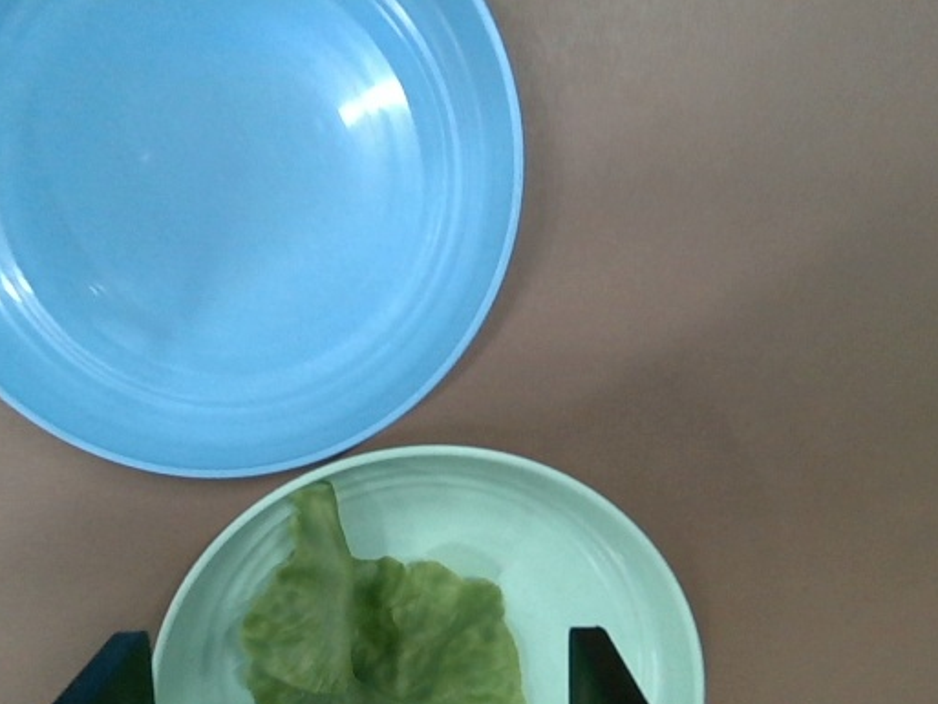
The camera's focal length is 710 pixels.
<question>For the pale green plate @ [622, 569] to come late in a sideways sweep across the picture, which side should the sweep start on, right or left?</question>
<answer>Left</answer>
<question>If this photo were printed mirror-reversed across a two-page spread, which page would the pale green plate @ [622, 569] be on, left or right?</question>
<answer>Left</answer>
